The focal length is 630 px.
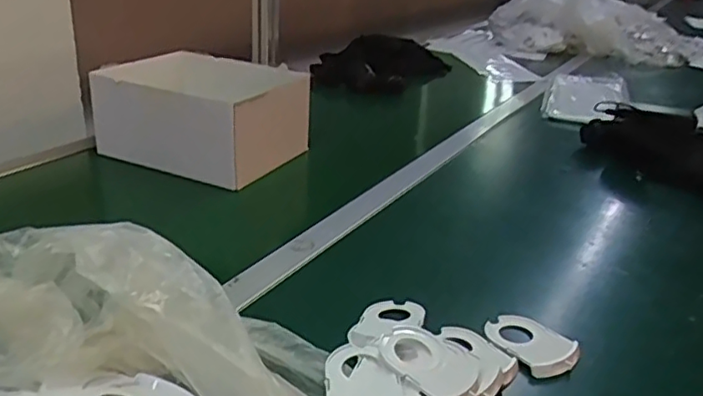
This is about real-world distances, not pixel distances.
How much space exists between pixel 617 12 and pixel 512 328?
1243 mm

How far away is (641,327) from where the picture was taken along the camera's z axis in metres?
0.579

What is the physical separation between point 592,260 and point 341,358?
0.338 m

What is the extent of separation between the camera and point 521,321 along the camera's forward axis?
570 millimetres

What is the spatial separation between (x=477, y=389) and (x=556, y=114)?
775 mm

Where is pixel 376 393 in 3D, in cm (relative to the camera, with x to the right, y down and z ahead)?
(1.8, 13.9, 45.2)

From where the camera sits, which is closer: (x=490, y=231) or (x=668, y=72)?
(x=490, y=231)

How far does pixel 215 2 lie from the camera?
3.965 feet

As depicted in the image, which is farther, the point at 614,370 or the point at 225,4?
the point at 225,4

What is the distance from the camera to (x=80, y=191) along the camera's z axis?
33.61 inches

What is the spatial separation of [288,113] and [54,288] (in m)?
0.470

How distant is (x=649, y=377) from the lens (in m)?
0.522

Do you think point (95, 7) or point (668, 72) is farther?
point (668, 72)

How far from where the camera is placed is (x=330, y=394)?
453mm

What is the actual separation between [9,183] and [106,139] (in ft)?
0.449

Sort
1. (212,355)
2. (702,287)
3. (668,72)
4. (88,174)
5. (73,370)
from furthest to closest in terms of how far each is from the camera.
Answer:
(668,72)
(88,174)
(702,287)
(73,370)
(212,355)

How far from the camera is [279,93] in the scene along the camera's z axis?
2.700 ft

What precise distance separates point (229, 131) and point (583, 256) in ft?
1.435

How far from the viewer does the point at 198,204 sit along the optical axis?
2.707ft

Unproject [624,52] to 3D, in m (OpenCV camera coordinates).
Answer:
(0.654, -0.348, 1.514)

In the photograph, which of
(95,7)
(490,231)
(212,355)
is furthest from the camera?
(95,7)

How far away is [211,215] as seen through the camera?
2.699 feet

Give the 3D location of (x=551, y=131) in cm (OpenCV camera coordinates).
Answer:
(34.5, -11.4, 109.2)
